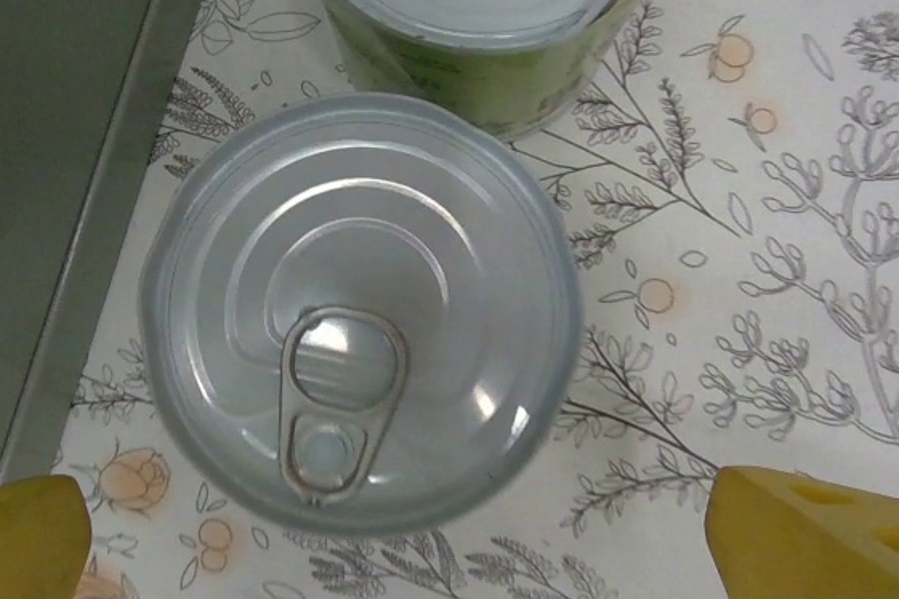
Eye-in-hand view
Could a parallel gripper set to 3 centimeters close around the can at (x=362, y=308)? Return JSON. Answer: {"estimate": false}
What's the camera depth reading for the can at (x=362, y=308) in centimetres? Return JSON. Answer: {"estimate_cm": 10.5}
